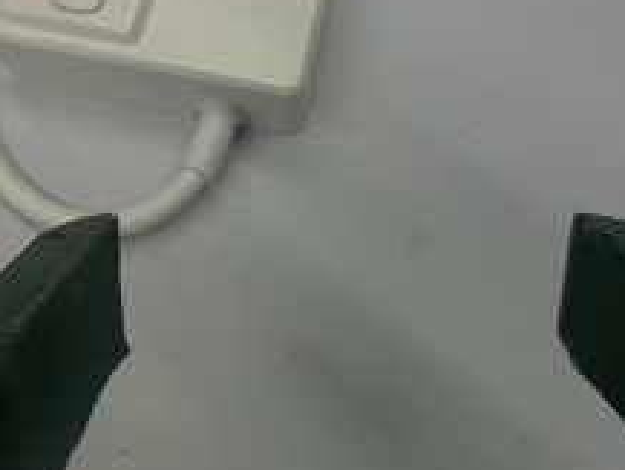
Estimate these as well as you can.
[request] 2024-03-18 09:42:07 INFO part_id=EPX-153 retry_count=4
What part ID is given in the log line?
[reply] EPX-153
[request] Range to the spot at x=470, y=286? Answer in a sentence.
[reply] It's 6.7 inches away.
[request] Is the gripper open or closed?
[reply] Open
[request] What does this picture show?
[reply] Two dark gripper fingers are held over a plain pale surface, with part of a white plastic device and its thick white cable at the upper left.
[request] For my depth test, please say which of the white table seen at x=565, y=53 and the spot at x=499, y=402 is the farther object. Answer in a sentence.
[reply] The white table seen at x=565, y=53, it's more distant.
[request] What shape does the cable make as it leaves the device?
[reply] A U-shaped curve
[request] What's the distance from my viewpoint to the spot at x=545, y=338? Answer in a sentence.
[reply] Its depth is about 6.6 inches.
[request] Distance of the spot at x=491, y=243 from the lens? Tell me briefly.
[reply] 6.8 inches from the camera.
